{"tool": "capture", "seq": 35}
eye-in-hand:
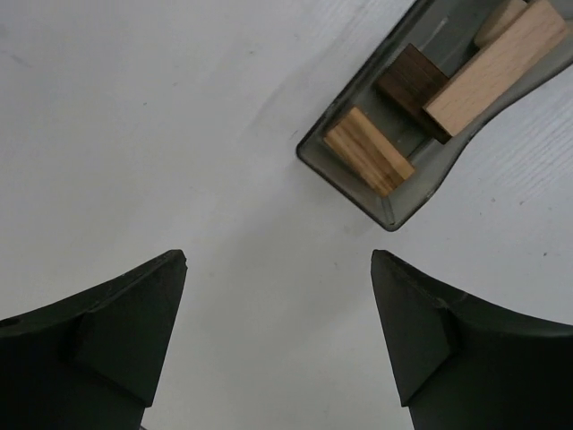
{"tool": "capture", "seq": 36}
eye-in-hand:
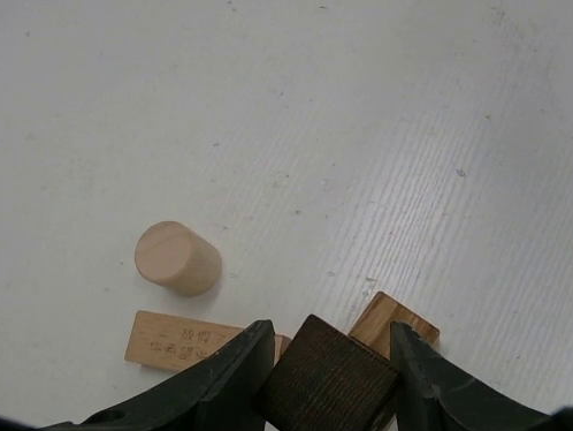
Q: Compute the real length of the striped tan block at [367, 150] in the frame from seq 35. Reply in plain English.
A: Measured along its longest side, the striped tan block at [367, 150] in the frame from seq 35 is about 6.0 centimetres.
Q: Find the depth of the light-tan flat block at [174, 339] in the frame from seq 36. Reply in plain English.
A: The light-tan flat block at [174, 339] in the frame from seq 36 sits 20.6 centimetres from the camera.
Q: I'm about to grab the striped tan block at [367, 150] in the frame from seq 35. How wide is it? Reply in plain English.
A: For the striped tan block at [367, 150] in the frame from seq 35, the width is 3.2 centimetres.
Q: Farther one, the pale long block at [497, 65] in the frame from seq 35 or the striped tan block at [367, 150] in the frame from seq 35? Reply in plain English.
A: In terms of distance to the camera, between the pale long block at [497, 65] in the frame from seq 35 and the striped tan block at [367, 150] in the frame from seq 35 the larger belongs to the striped tan block.
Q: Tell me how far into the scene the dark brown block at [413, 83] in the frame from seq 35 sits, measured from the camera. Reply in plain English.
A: From the lens, the dark brown block at [413, 83] in the frame from seq 35 is about 22.3 centimetres away.
